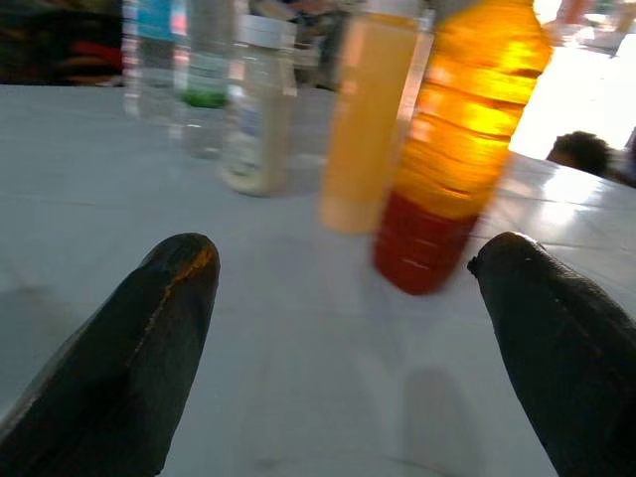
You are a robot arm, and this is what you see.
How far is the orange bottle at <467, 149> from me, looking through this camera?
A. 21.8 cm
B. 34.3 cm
A
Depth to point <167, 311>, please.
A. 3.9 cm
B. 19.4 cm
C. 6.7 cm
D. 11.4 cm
C
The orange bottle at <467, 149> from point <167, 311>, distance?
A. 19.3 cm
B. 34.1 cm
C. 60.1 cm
A
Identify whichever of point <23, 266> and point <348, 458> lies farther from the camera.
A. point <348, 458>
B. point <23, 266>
B
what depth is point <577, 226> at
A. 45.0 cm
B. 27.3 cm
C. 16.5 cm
A
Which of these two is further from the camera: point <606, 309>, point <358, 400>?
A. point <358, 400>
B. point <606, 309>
A
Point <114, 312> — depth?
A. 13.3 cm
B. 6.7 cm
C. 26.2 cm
B
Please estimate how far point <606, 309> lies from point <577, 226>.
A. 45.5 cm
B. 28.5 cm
A
